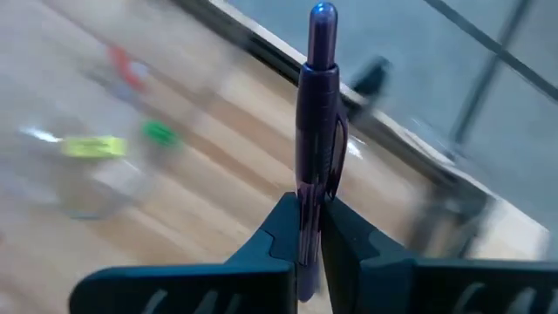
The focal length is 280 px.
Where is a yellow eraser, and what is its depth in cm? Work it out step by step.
Pixel: (98, 146)
Opposite edges: (62, 146), (125, 146)
Apparent size = 125 − 62 = 63 px
Actual size ≈ 6.6 cm
Depth = focal length × actual size / apparent size = 280 × 6.6 / 63 = 29.3 cm
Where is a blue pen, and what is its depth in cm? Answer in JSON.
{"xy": [320, 113], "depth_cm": 7.7}
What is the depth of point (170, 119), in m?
0.336
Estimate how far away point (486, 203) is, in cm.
39.4
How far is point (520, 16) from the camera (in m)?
1.239
